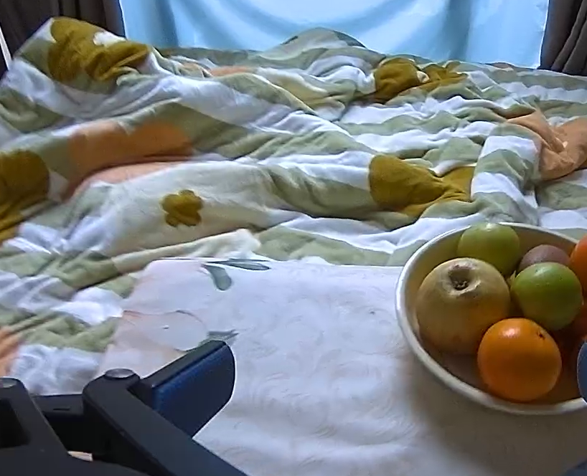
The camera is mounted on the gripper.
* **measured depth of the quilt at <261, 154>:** 95.1 centimeters
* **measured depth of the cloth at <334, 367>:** 38.7 centimeters
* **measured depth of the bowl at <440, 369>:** 33.5 centimeters
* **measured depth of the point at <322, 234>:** 80.1 centimeters
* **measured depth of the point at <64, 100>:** 103.6 centimeters
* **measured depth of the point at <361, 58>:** 124.5 centimeters
